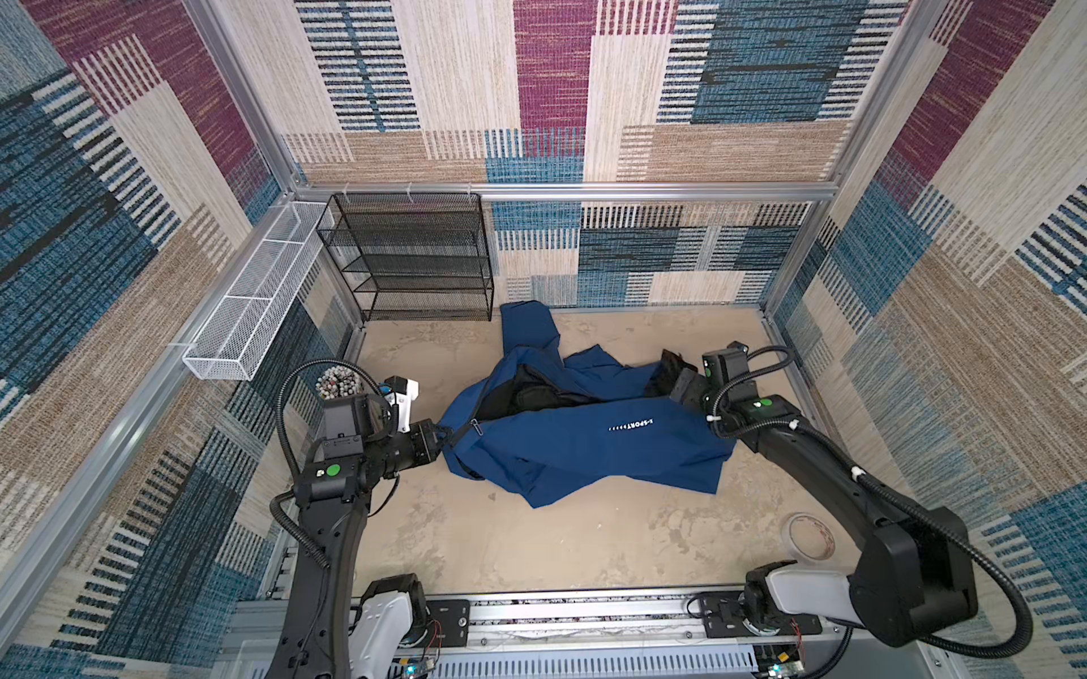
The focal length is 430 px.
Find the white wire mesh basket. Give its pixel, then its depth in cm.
(231, 345), 71.3 cm
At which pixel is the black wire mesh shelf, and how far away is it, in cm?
(403, 256), 111.9 cm
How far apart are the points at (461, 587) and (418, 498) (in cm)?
19.9
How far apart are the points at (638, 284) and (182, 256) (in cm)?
98.6
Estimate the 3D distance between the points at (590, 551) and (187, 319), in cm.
79.5
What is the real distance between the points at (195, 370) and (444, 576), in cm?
54.0
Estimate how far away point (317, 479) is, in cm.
51.2
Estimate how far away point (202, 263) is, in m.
0.71
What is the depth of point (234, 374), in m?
0.66
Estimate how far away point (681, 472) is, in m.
0.88
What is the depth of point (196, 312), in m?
0.69
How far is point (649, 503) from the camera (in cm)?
88.4
